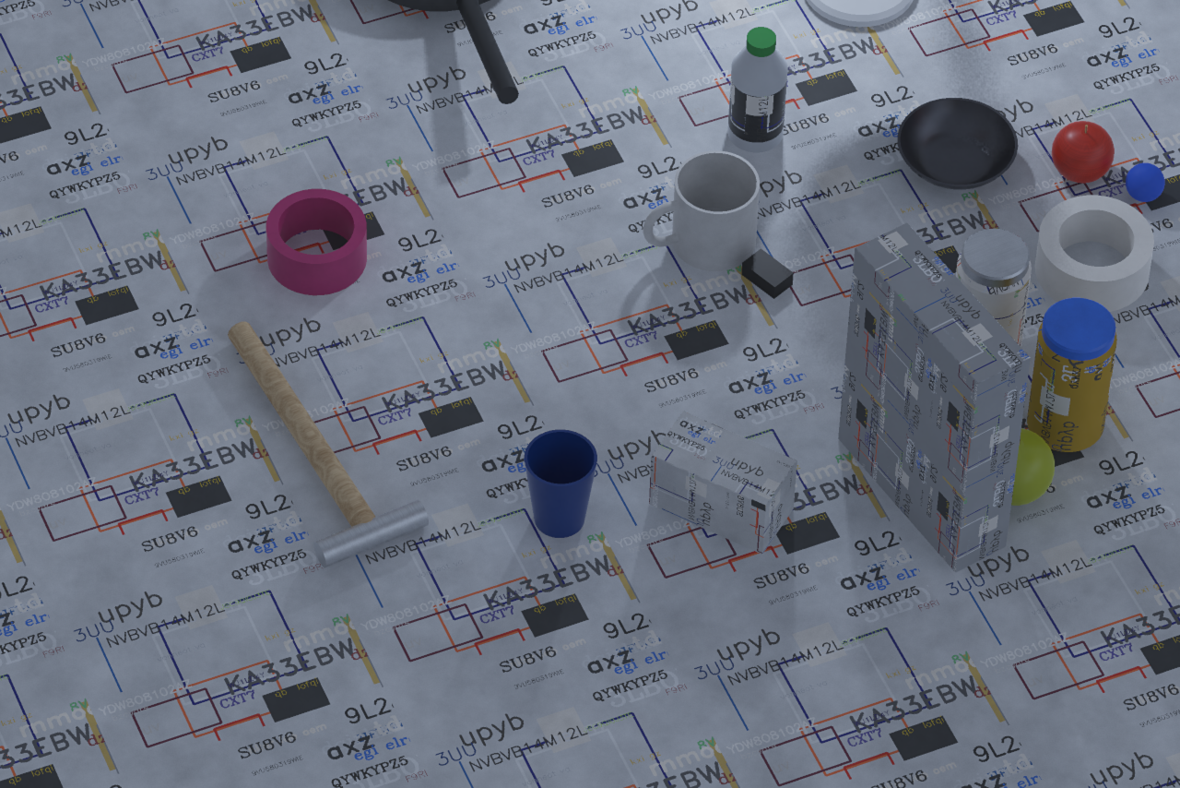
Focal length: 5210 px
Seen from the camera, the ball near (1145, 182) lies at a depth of 5.27 m.
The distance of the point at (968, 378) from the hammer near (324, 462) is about 0.66 m.
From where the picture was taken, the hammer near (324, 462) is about 5.03 m away.
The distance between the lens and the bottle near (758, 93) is 5.26 m.
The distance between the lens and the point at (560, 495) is 4.94 m.
